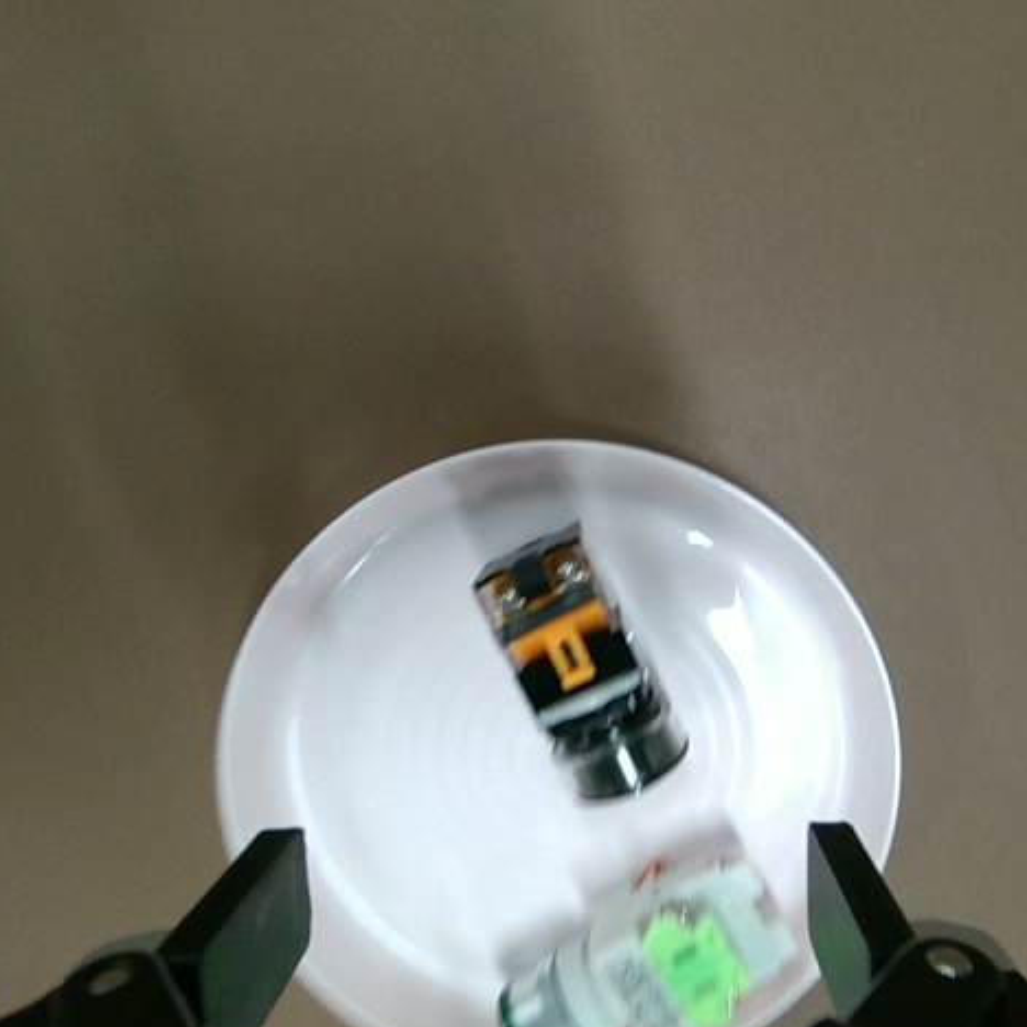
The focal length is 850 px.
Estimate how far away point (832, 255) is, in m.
0.225
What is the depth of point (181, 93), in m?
0.215
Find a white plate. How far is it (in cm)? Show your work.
Pixel: (380, 734)
Edges: (226, 841), (862, 619)
Span in the image = sqrt((862 - 226)^2 + (841 - 619)^2) = 674 px
True span: about 18.3 cm
Distance = focal length * true span / span in the image = 850 * 18.3 / 674 = 23.1 cm
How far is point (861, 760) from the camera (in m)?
0.235
